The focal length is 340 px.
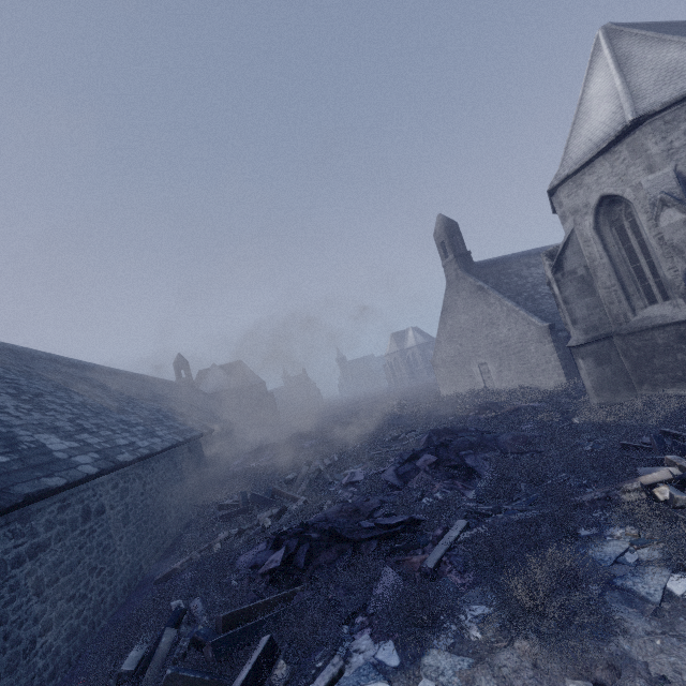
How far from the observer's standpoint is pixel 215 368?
2068 inches

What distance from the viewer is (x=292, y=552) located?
233 inches

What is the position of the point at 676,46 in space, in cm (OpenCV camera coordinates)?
(928, -824, 953)

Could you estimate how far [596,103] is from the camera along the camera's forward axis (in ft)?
35.4

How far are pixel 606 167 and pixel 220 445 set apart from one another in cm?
2277

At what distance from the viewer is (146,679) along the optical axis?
164 inches

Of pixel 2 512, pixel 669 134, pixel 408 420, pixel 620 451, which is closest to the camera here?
pixel 2 512

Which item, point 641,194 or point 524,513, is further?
point 641,194

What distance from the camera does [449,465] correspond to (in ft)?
30.0

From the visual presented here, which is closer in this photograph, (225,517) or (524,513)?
(524,513)

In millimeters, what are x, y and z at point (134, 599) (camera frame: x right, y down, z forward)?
(-4499, 5540, 7402)

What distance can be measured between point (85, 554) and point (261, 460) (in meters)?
15.3

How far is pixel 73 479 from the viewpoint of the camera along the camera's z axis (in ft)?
21.3

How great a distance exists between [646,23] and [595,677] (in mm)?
18452

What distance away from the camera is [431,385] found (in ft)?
157

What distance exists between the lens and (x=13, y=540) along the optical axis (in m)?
5.10

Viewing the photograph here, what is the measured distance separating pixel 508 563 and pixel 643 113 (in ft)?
36.8

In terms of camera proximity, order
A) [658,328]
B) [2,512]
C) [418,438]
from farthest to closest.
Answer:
[418,438], [658,328], [2,512]

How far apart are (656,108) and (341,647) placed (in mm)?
13316

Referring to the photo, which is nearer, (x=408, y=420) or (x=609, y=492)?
(x=609, y=492)

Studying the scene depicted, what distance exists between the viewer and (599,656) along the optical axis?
3184 millimetres

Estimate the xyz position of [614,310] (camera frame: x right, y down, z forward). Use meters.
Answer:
(8.46, -1.02, 10.68)

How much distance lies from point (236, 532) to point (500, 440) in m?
7.55
